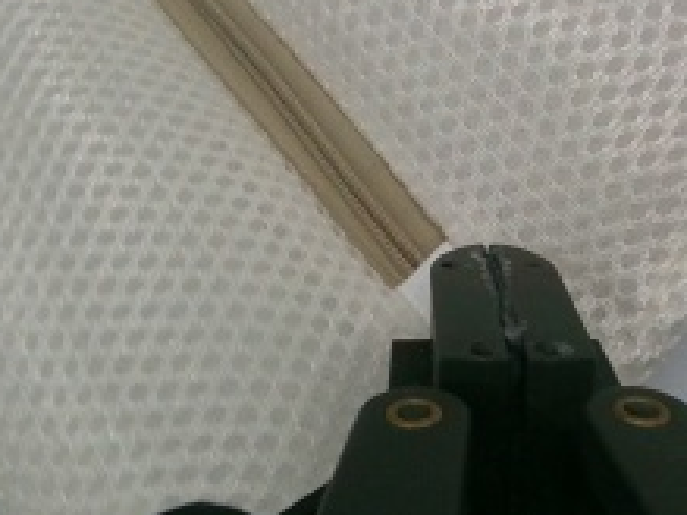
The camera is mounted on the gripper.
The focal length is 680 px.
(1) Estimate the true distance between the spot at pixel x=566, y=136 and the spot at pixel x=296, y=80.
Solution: 1.9 in
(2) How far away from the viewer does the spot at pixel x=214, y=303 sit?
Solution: 3.9 in
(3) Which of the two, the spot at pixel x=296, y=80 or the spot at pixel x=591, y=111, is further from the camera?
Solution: The spot at pixel x=296, y=80
